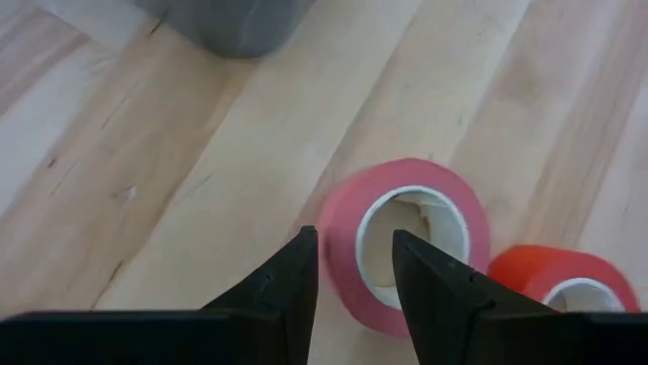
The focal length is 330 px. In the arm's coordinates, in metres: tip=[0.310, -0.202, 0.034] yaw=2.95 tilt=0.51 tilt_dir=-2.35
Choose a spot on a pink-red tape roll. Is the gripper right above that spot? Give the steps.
Pink-red tape roll: pixel (347, 235)
Spot straight below the gripper: (348, 241)
Error right in the picture ≈ 0.001 m
Error up in the picture ≈ 0.001 m
Picture right, in the arm's axes = (cos(yaw), sin(yaw)) = (cos(2.95), sin(2.95)) = (-0.982, 0.190)
Picture up, in the arm's axes = (-sin(yaw), cos(yaw)) = (-0.190, -0.982)
Move = error right * picture right + error up * picture up = 0.001 * (-0.982, 0.190) + 0.001 * (-0.190, -0.982) = (-0.001, -0.001) m
New position = tip + move = (0.310, -0.202) + (-0.001, -0.001) = (0.309, -0.203) m
Distance to move = sqrt((-0.001)^2 + (-0.001)^2) = 0.001 m
Lined up (within 0.02 m)? 0.001 < 0.02, so yes
